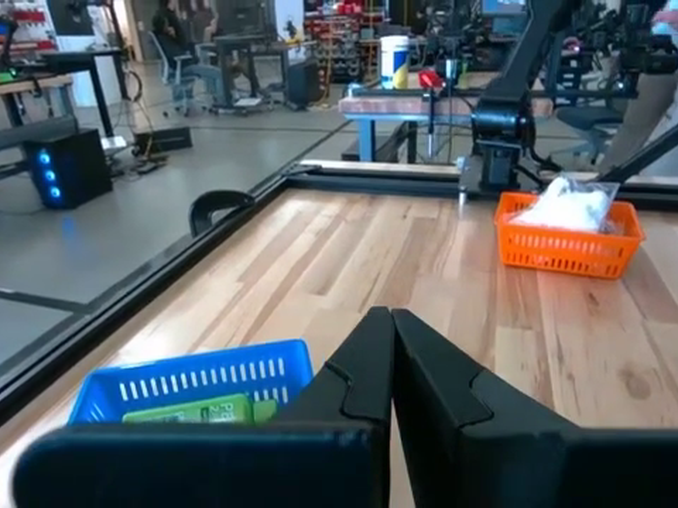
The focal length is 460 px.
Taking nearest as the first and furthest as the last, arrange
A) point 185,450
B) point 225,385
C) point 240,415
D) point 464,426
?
point 185,450 → point 464,426 → point 240,415 → point 225,385

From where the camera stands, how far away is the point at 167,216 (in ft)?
10.473

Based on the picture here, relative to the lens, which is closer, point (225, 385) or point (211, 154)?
point (225, 385)

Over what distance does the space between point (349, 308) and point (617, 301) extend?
28.2 centimetres

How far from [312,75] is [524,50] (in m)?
4.621

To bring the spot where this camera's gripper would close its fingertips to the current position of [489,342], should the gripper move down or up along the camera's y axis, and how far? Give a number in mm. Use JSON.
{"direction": "down", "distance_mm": 62}

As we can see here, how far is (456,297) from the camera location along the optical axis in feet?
1.631

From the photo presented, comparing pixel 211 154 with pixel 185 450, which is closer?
pixel 185 450

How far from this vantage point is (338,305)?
0.496m

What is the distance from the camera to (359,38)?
190.01 inches

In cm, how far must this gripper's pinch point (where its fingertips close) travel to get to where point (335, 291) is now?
41.3

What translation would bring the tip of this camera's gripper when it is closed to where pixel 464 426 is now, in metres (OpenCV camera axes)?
(0.004, 0.002, -0.052)

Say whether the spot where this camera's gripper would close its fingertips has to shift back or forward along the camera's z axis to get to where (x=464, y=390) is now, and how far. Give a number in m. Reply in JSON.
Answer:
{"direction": "back", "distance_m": 0.043}

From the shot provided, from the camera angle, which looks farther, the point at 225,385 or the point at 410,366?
the point at 225,385

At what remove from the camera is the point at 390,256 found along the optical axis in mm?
594

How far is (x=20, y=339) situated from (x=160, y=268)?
1839mm

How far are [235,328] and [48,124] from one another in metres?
3.888

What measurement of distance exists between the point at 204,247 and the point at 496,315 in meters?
0.384

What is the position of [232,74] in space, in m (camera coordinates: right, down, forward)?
(-1.188, -2.011, 5.127)

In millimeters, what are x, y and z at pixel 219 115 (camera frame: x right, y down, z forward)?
(-1376, -1607, 5310)

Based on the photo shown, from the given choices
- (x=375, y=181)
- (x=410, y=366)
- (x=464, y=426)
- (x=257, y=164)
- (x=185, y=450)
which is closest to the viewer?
(x=185, y=450)

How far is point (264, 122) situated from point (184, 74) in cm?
100.4

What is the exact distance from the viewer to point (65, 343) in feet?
1.389

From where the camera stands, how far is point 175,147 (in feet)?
15.096

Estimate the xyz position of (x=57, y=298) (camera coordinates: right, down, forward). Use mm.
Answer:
(-1382, 219, 2251)

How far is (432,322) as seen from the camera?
0.456 metres

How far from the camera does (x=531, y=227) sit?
19.99 inches
